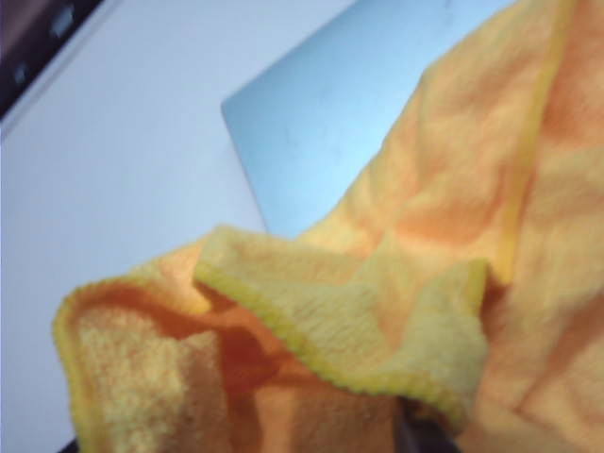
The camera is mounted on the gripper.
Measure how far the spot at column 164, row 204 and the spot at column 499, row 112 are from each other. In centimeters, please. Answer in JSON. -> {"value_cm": 20.3}
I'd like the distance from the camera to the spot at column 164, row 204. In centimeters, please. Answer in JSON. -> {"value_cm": 26.8}
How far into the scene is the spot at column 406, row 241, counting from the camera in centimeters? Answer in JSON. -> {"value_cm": 14.8}
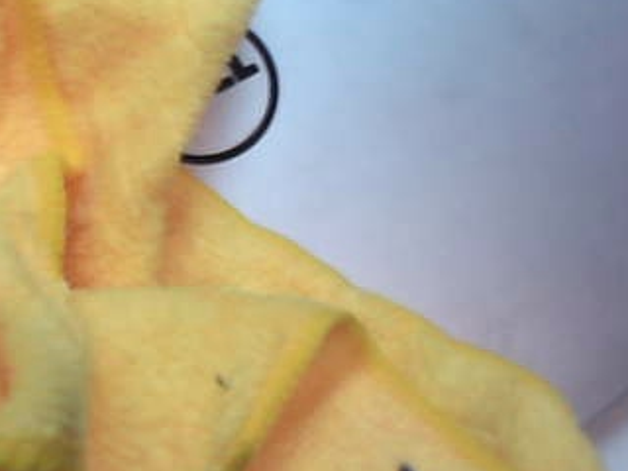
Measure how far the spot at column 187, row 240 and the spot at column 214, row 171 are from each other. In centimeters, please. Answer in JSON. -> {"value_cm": 2.1}
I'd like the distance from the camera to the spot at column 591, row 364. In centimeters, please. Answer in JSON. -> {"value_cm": 21.9}
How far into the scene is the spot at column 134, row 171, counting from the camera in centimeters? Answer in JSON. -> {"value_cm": 17.3}
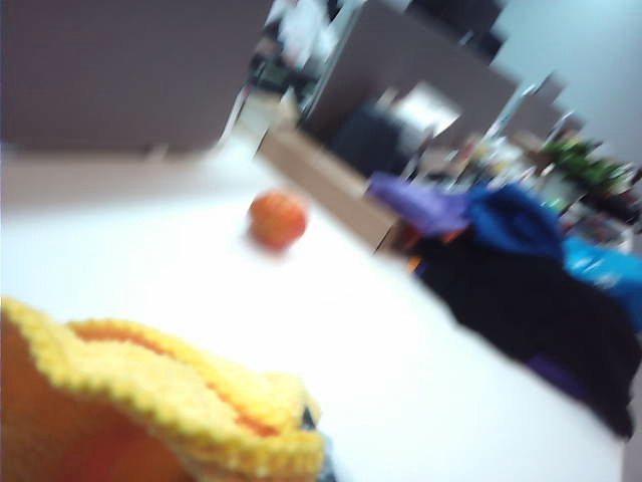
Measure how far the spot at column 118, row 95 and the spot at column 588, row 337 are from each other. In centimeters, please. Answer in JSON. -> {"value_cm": 70.1}
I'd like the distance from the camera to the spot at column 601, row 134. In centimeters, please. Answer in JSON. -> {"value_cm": 382.5}
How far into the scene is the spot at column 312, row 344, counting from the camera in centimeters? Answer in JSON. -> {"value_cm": 47.8}
